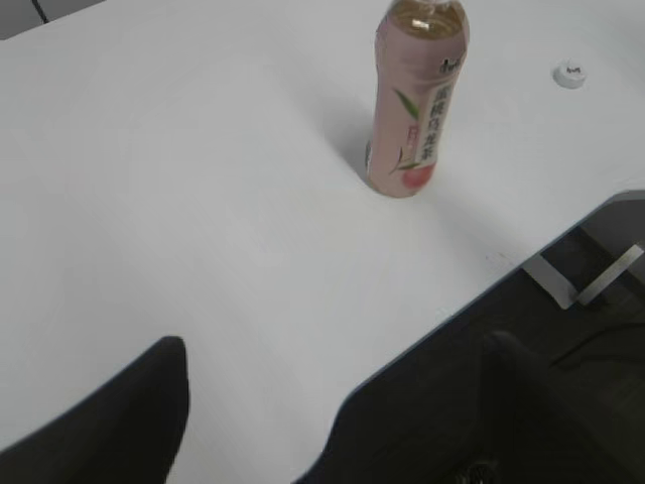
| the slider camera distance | not in frame |
| cap pixel | (569, 76) |
| the bottle distance to camera | 325mm |
